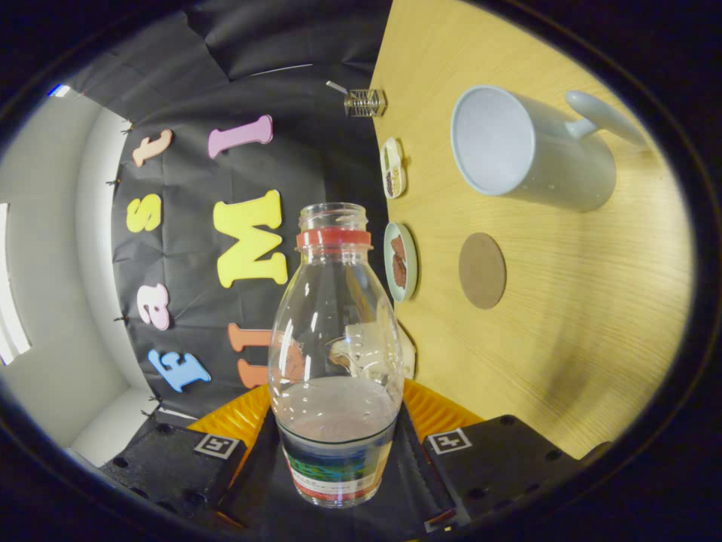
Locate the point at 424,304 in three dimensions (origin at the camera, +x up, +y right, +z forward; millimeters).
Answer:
(-76, 129, 472)

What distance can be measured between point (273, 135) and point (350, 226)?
35.17 inches

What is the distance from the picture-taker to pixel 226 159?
712 mm

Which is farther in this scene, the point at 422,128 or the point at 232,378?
the point at 232,378

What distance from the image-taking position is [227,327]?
2.483 feet

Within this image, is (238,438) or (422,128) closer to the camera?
(238,438)

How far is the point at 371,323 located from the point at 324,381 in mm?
32

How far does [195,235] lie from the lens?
72.8 centimetres

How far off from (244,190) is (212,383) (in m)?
0.89

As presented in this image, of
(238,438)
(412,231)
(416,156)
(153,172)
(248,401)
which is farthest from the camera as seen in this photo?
(153,172)

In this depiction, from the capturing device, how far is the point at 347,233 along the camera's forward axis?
0.10 metres

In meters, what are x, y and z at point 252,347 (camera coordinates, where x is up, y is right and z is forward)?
(-0.316, -0.383, 0.766)

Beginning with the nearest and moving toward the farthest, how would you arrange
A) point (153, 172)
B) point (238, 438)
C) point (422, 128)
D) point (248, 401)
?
point (238, 438) → point (248, 401) → point (422, 128) → point (153, 172)

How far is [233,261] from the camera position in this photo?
752 mm

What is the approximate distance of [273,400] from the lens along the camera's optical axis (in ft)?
0.29

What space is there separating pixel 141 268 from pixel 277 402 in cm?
108.3

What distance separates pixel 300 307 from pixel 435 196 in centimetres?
34.5

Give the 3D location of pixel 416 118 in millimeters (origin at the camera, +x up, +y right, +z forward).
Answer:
(307, 108, 337)

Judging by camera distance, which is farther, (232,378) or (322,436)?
(232,378)

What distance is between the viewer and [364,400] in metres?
0.08

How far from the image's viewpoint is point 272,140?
0.72 m

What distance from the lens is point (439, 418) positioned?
85 mm

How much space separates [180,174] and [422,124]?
0.92 metres
